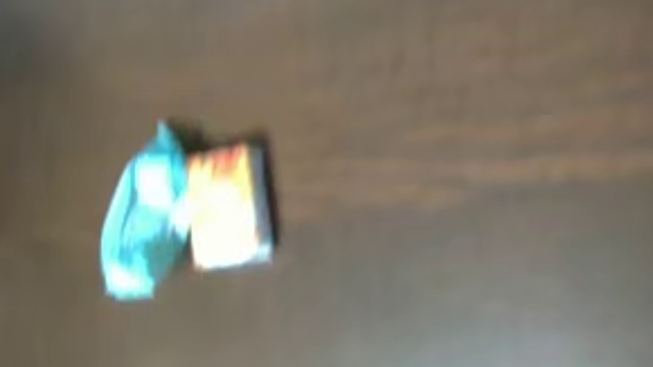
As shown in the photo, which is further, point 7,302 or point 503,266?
point 7,302

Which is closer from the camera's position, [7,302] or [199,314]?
[199,314]

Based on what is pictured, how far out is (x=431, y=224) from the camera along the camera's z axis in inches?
18.60

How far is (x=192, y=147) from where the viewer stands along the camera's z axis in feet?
1.837

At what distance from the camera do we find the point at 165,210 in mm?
523

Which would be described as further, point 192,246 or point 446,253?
point 192,246

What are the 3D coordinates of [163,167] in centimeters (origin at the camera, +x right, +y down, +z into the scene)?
(-10.9, -1.0, 51.5)

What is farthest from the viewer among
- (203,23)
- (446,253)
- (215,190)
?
(203,23)

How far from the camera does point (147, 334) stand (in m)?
0.558

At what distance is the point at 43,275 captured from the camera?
0.607m

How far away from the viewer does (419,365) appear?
18.30 inches

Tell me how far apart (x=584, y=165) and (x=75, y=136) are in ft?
1.298

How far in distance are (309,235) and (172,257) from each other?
104mm

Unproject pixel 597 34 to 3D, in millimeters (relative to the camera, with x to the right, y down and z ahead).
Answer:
(168, -92, 440)

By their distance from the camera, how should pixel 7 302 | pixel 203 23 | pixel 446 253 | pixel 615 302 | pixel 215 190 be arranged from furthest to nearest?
pixel 7 302, pixel 203 23, pixel 215 190, pixel 446 253, pixel 615 302

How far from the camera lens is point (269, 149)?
1.743 feet

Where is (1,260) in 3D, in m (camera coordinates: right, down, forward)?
(-0.263, 0.064, 0.628)

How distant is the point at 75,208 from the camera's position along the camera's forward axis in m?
0.600

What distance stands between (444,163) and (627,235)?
124 mm

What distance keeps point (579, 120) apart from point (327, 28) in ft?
0.617

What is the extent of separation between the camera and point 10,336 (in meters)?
0.615

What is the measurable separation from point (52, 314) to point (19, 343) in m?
0.042

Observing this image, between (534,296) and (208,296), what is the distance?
0.774 ft
